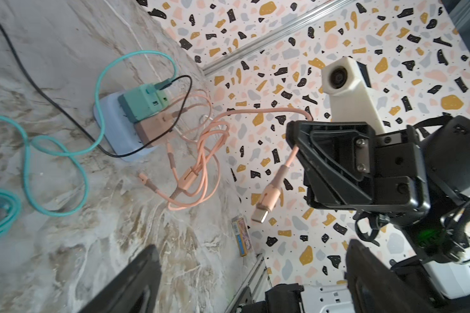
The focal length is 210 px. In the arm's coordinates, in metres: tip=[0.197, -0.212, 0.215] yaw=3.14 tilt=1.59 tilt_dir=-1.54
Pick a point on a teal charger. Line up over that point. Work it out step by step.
Teal charger: at (142, 102)
Going straight down, the gripper lands: below the picture
Error right in the picture ≈ -0.058 m
Error up in the picture ≈ 0.226 m
Picture right, in the arm's axes = (cos(yaw), sin(yaw)) = (cos(3.14), sin(3.14)) = (-1.000, 0.002)
Picture up, in the arm's axes = (-sin(yaw), cos(yaw)) = (-0.002, -1.000)
Move = error right × picture right + error up × picture up = -0.058 × (-1.000, 0.002) + 0.226 × (-0.002, -1.000) = (0.058, -0.226) m
New position = tip + move = (0.197, -0.212) + (0.058, -0.226) = (0.255, -0.438) m
Distance to move = √(0.058² + (-0.226)²) = 0.233 m
Lined up already (within 0.02 m)? 0.233 ≥ 0.02, so no
